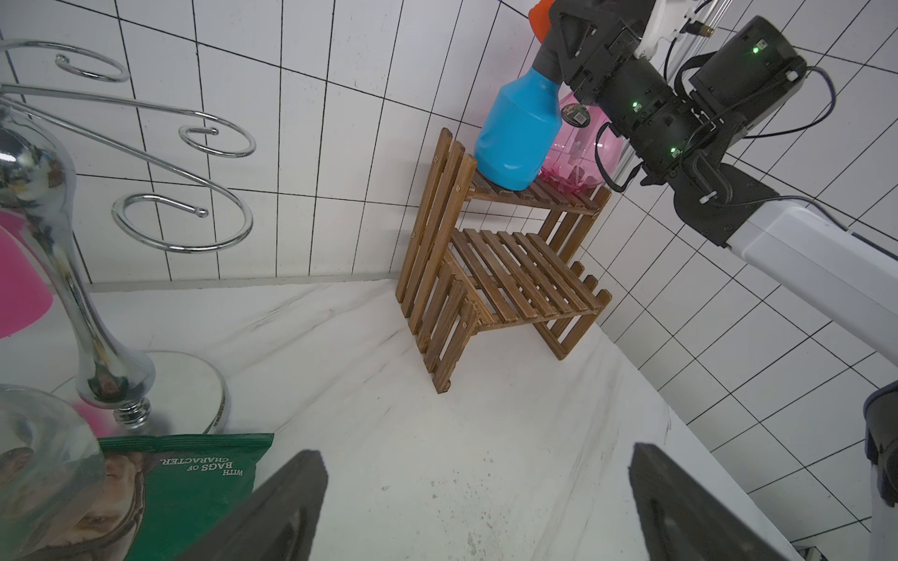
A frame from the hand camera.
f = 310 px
Would shoving the green snack bag at pixel <194, 481> leftward bring it closer to the middle of the picture?
=> no
If you swept your gaze across the photo from one side edge to the other, which edge, left or right, should you start from to reach the green snack bag at pixel <194, 481> as late as possible?
=> right
